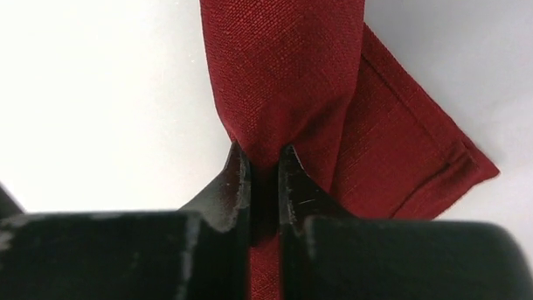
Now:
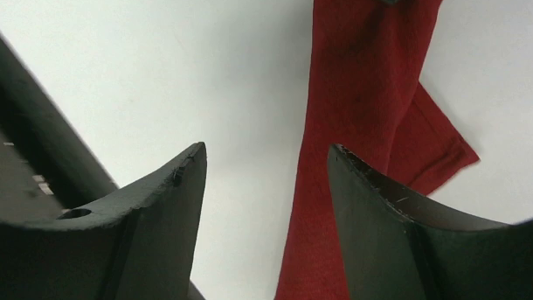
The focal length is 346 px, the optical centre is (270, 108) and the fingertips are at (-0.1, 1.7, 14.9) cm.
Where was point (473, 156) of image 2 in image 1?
[489, 168]
